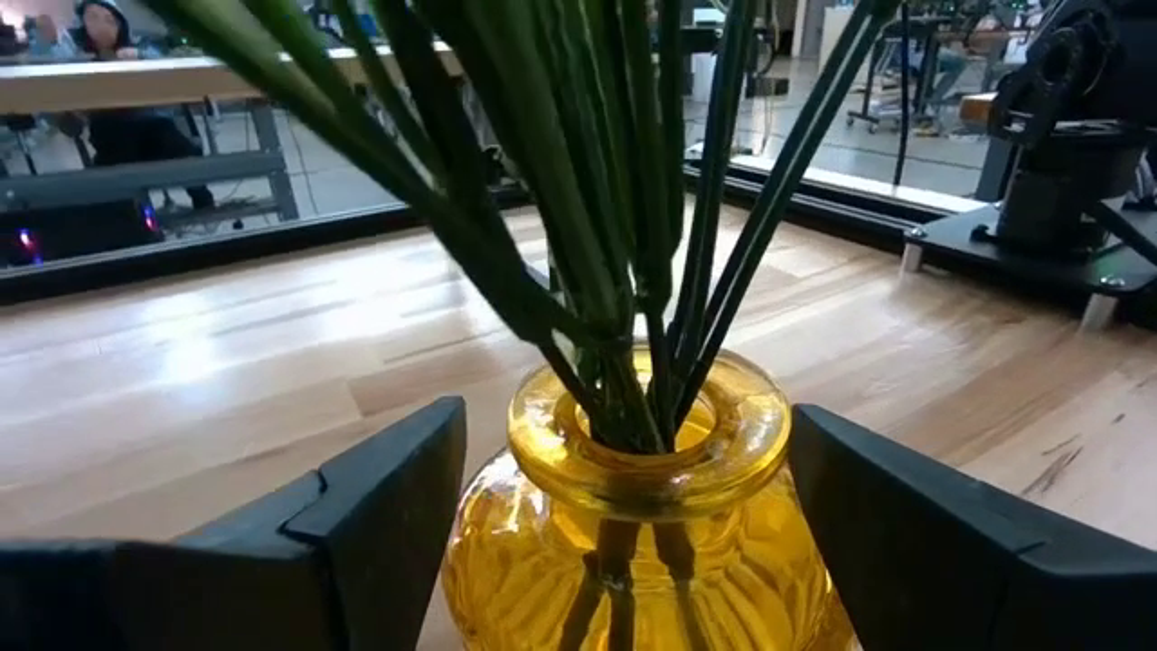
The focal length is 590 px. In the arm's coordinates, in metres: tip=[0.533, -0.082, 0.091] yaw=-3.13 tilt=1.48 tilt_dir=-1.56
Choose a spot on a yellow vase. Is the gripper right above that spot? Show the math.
Yellow vase: pixel (700, 579)
Going straight down, the gripper lands: below the picture
Offset right in the picture ≈ 0.010 m
Offset up in the picture ≈ -0.021 m (measured in the arm's xy plane; from this camera angle, the point appears above the landing spot)
Picture right, in the arm's axes = (cos(yaw), sin(yaw)) = (cos(-3.13), sin(-3.13)) = (-1.000, -0.012)
Picture up, in the arm's axes = (-sin(yaw), cos(yaw)) = (0.012, -1.000)
Move = offset right × picture right + offset up × picture up = 0.010 × (-1.000, -0.012) + (-0.021) × (0.012, -1.000) = (-0.010, 0.021) m
Target = tip + move = (0.533, -0.082) + (-0.010, 0.021) = (0.523, -0.061) m
Distance to move = √((-0.010)² + 0.021²) = 0.023 m
Lined up (within 0.02 m)? 0.023 ≥ 0.02, so no
